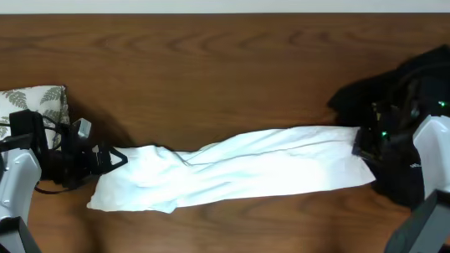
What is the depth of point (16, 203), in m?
0.497
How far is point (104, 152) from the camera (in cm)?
74.8
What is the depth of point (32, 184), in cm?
58.0
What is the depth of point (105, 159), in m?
0.746
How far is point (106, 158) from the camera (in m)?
0.748
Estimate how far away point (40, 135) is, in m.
0.712
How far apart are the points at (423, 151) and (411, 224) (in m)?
0.149
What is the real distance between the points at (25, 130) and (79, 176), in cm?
13.6
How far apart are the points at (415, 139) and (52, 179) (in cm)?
63.3
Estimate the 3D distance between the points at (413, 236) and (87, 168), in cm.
54.5
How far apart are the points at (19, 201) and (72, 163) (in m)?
0.229
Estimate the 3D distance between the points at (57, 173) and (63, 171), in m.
0.014
